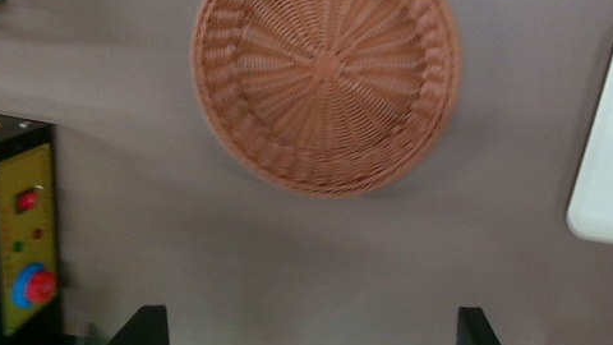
can see the basket	True.
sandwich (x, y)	No sandwich in view.
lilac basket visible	False.
